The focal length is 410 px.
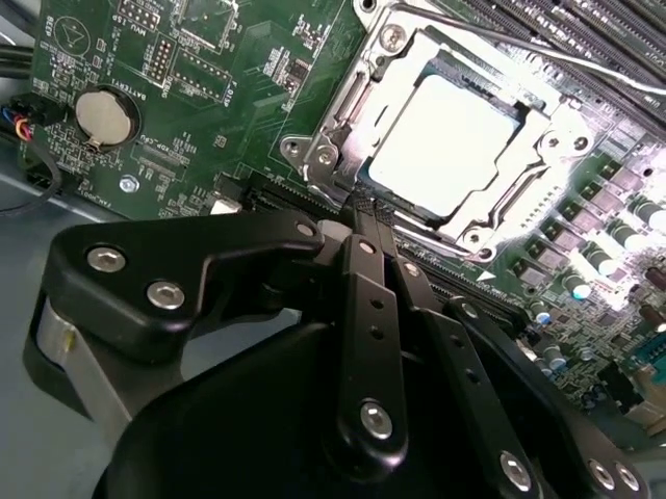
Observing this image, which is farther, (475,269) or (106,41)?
(475,269)

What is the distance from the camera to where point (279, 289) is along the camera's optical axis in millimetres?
107

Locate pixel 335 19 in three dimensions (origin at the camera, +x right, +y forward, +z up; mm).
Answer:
(1, 137, 76)

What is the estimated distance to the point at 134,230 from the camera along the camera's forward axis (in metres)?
0.083

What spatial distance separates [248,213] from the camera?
0.107m

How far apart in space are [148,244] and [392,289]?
0.214 ft

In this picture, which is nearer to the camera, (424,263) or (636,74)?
(636,74)

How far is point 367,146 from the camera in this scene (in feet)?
0.496

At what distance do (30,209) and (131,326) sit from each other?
0.116 m

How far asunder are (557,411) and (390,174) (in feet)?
0.314

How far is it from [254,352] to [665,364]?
0.217m

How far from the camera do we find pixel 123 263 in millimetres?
74

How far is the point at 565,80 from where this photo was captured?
143 mm

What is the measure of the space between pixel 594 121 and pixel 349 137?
0.091 m

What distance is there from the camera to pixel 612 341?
20.2 cm

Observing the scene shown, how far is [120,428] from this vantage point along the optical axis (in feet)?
0.206

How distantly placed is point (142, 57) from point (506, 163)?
0.137 m

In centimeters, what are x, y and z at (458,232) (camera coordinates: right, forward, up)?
(5.2, 16.9, 0.6)

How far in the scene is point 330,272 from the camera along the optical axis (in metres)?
0.112

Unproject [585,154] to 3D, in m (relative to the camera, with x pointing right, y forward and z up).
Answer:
(0.098, 0.157, 0.036)

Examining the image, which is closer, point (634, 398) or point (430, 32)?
point (430, 32)
